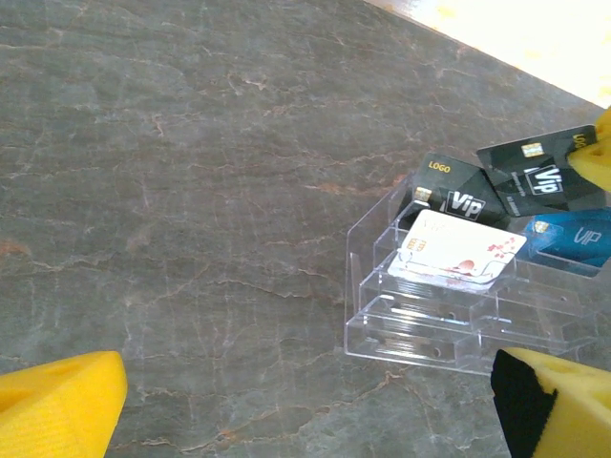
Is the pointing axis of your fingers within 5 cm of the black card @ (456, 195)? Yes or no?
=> no
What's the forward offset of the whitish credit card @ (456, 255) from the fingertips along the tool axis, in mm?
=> The whitish credit card @ (456, 255) is 160 mm ahead.
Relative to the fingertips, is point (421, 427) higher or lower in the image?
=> In the image, point (421, 427) appears lower than the fingertips.
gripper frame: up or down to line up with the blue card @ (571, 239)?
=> For pointing at the blue card @ (571, 239), the required vertical shift in the gripper's own frame is down.
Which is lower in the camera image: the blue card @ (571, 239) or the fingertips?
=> The fingertips are lower in the camera image.
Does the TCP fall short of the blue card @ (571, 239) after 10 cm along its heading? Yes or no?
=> yes
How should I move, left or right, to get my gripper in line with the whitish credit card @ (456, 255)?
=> Right.
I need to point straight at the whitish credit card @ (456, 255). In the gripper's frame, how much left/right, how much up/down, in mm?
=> Aligning the claw with the whitish credit card @ (456, 255) in the gripper's frame takes 105 mm right and 58 mm down.
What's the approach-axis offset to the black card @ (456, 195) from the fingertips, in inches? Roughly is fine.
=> 7 in in the pointing direction.
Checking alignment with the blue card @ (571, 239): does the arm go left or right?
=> I'd say right.
